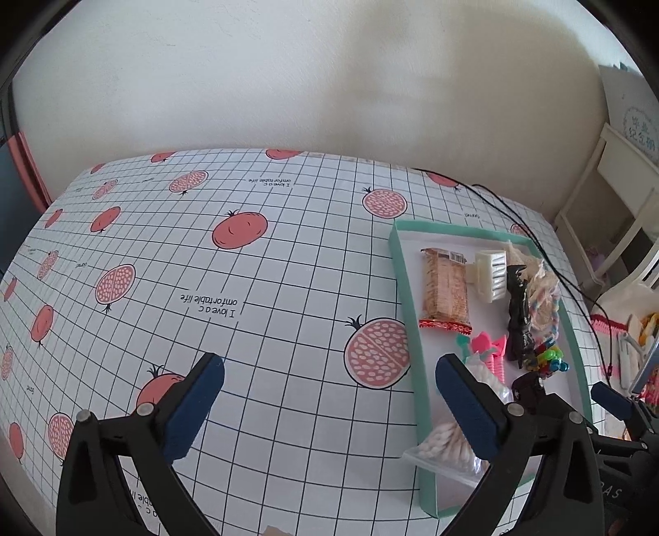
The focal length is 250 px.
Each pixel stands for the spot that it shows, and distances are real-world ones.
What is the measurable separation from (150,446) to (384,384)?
0.189 m

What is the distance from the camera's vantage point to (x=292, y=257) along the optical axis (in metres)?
0.275

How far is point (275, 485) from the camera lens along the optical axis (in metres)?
0.147

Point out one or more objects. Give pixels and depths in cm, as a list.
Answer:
- gridded tablecloth [255,264]: 26.7 cm
- mint-rimmed tray [402,264]: 24.5 cm

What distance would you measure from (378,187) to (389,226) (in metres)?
0.091

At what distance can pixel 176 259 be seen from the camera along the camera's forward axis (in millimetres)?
265

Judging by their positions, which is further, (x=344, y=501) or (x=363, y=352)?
(x=363, y=352)

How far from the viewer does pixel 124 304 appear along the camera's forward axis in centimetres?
22.5

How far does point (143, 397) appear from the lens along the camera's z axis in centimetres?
17.2

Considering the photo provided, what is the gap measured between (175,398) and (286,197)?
312 mm

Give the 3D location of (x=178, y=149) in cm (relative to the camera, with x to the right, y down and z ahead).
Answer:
(-38.5, -34.2, 49.8)

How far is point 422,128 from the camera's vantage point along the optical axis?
1.297 feet

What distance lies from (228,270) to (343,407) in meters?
0.182

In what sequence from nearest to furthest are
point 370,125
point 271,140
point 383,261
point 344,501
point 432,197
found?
point 344,501 → point 383,261 → point 432,197 → point 370,125 → point 271,140

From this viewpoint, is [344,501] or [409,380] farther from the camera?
[409,380]

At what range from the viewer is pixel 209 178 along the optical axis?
0.365 meters

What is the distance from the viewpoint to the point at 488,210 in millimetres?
362

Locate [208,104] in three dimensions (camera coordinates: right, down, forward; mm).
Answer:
(-263, -391, 405)
